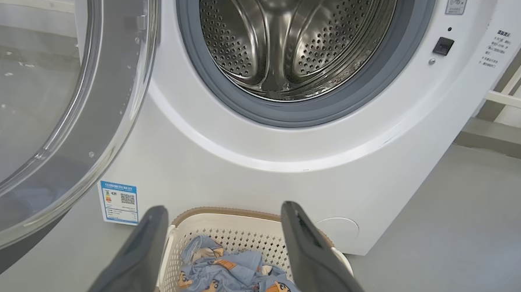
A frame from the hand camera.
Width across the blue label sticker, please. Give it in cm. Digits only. 6.8
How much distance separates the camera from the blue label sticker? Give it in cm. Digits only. 53.7
